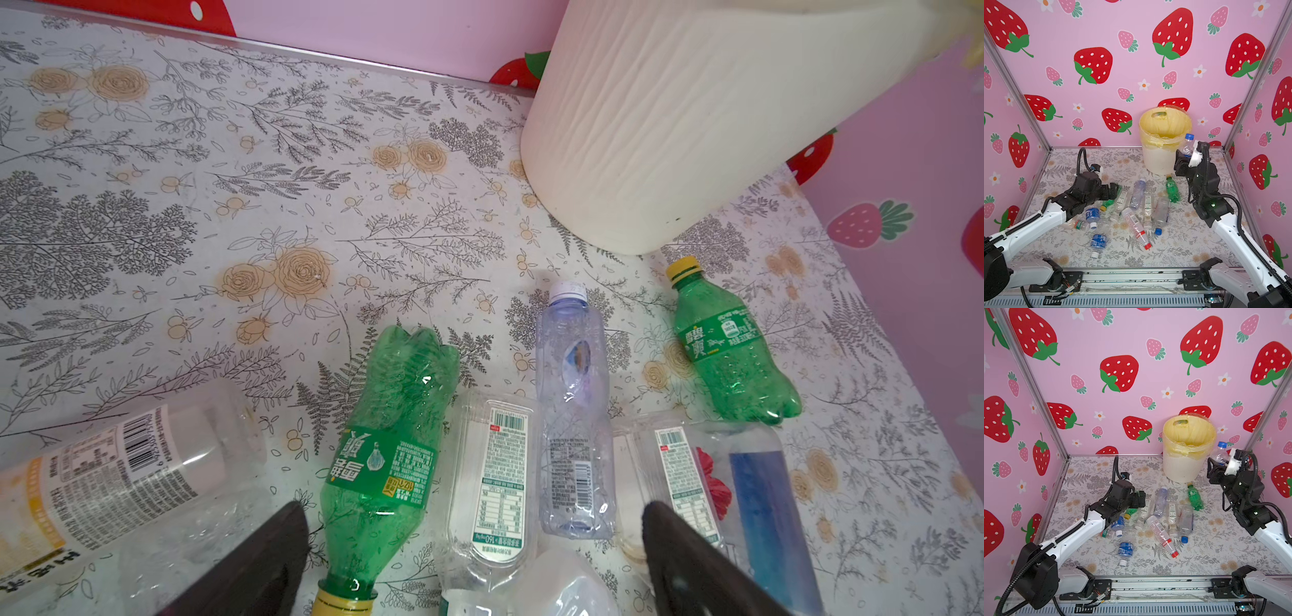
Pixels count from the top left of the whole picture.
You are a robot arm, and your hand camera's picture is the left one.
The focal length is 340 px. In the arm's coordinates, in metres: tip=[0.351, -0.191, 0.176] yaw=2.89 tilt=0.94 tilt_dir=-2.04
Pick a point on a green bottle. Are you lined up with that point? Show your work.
Green bottle: at (389, 426)
Spot straight below the gripper: (419, 510)
Error right in the picture ≈ -0.022 m
Error up in the picture ≈ 0.041 m
Picture right, in the arm's axes = (cos(yaw), sin(yaw)) = (cos(2.89), sin(2.89)) = (-0.969, 0.249)
Picture up, in the arm's axes = (-sin(yaw), cos(yaw)) = (-0.249, -0.969)
Move = error right · picture right + error up · picture up = -0.022 · (-0.969, 0.249) + 0.041 · (-0.249, -0.969) = (0.011, -0.045) m
Target = tip + move = (0.351, -0.191) + (0.011, -0.045) = (0.362, -0.236) m
Distance to move = √(0.011² + (-0.045)²) = 0.046 m
Lined up (within 0.02 m)? 0.046 ≥ 0.02, so no
